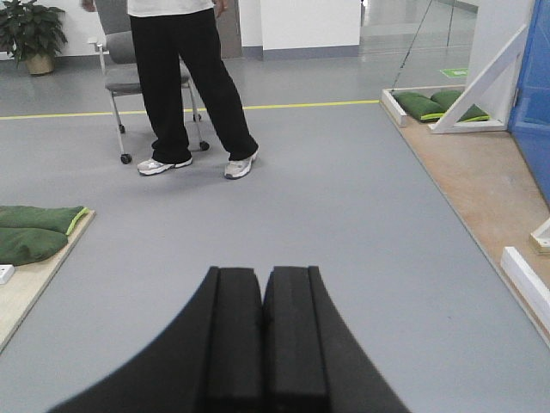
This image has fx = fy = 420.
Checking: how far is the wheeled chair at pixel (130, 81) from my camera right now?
About 221.2 centimetres

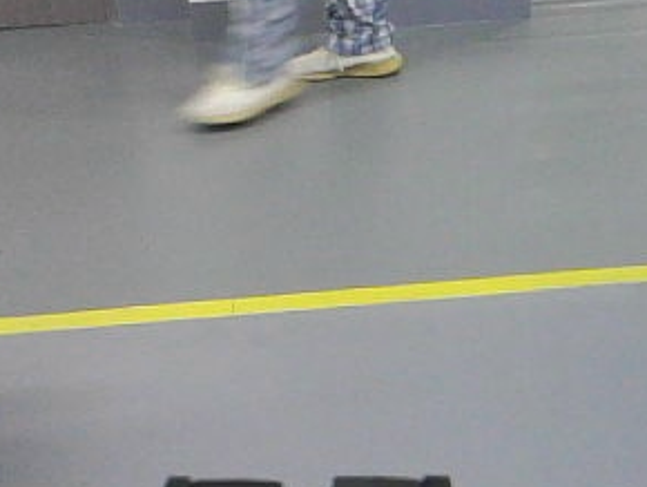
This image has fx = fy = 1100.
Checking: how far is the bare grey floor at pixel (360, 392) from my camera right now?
About 164.5 centimetres

